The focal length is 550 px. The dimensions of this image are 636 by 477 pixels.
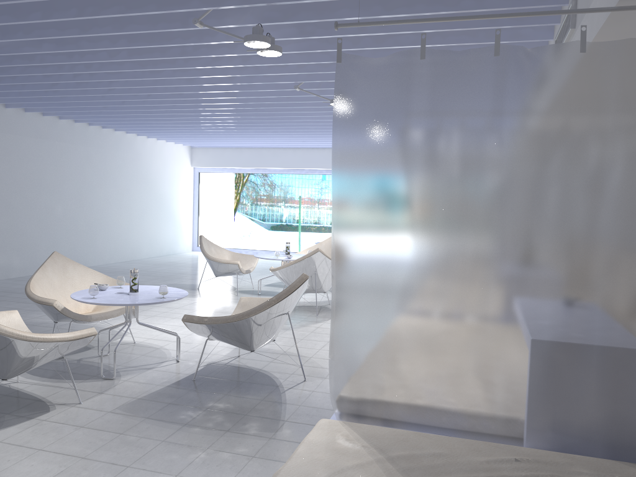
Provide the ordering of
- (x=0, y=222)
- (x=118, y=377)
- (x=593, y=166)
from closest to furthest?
(x=593, y=166) < (x=118, y=377) < (x=0, y=222)

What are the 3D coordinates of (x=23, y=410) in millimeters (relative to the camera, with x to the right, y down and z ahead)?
(-1697, 991, 3178)

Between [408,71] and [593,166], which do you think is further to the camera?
[408,71]

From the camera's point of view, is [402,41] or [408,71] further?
[402,41]

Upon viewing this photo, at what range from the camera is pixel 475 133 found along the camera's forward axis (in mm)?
2111

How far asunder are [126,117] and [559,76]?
7.66m

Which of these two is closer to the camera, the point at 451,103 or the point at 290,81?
the point at 451,103

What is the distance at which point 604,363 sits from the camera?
79.2 inches

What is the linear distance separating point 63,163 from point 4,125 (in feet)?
4.09

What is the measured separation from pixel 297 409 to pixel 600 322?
1.89 metres

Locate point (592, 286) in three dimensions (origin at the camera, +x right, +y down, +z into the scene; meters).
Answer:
(1.01, 0.18, 2.02)

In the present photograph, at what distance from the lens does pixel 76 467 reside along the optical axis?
2.53 metres

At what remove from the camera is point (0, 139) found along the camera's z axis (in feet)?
25.6

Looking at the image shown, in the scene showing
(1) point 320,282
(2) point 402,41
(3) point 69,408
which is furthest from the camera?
(1) point 320,282

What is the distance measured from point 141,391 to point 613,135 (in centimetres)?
302

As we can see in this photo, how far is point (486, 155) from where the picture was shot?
2093 millimetres

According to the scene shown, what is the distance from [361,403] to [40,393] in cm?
229

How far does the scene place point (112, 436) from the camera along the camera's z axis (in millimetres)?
2865

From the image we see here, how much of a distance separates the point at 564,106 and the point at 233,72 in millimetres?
3913

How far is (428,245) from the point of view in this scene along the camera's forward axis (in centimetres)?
217

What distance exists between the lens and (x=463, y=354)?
2.17m

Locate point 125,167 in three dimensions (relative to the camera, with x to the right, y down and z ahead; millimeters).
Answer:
(-3690, -1365, 10573)

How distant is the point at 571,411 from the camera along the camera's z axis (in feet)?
6.77
